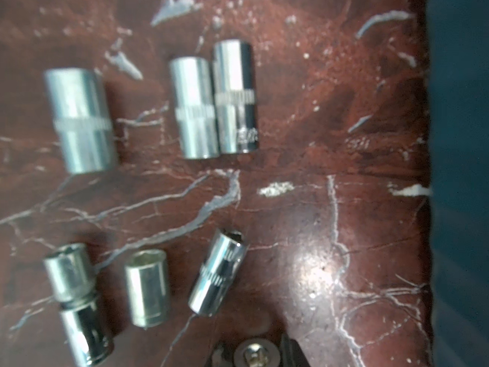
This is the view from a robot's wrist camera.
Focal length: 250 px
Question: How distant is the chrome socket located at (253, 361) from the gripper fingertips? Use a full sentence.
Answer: The separation between the fingertips and the chrome socket located at (253, 361) measures 0.6 cm.

